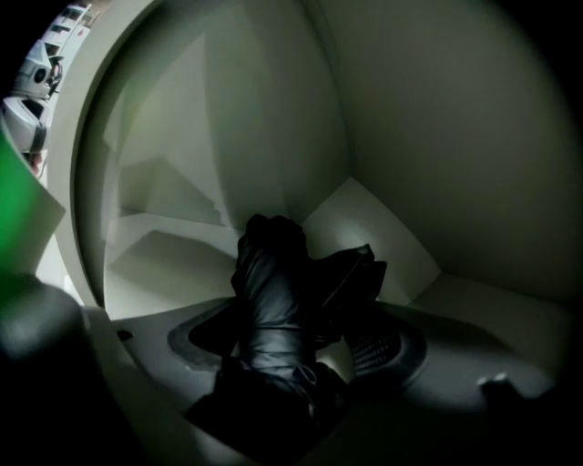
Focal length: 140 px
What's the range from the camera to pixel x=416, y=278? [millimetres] 224 millimetres
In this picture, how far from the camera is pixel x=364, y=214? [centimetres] 27.6 centimetres
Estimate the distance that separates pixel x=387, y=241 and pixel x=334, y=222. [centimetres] 12.2 centimetres
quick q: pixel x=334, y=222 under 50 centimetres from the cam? yes
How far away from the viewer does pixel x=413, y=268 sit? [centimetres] 23.0 centimetres
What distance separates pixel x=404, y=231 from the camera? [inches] 9.5 inches
